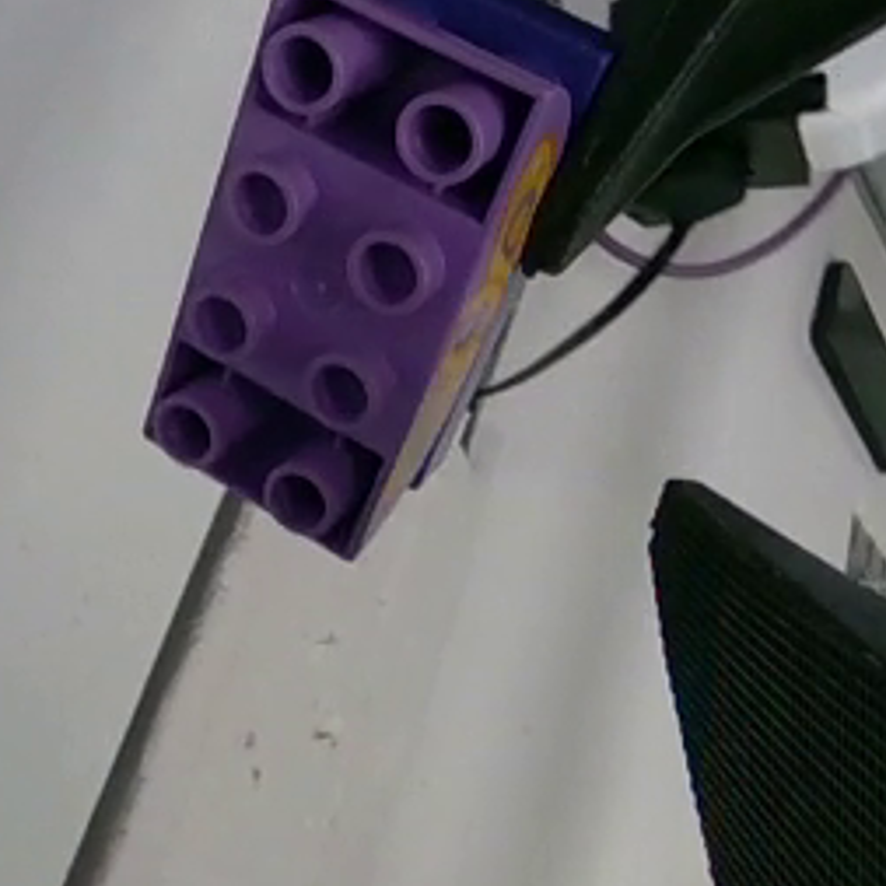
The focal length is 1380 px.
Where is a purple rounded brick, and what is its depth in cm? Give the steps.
Position in the image: (453, 127)
Endpoints: (401, 153), (503, 115)
Apparent size = √((503 − 401)² + (153 − 115)²) = 109 px
Real size ≈ 1.0 cm
Depth = focal length × real size / apparent size = 1380 × 1.0 / 109 = 12.7 cm
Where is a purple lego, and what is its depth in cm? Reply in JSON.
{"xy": [390, 162], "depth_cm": 13.8}
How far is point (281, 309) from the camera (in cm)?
14.6
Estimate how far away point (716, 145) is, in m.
0.462
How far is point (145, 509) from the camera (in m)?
0.420
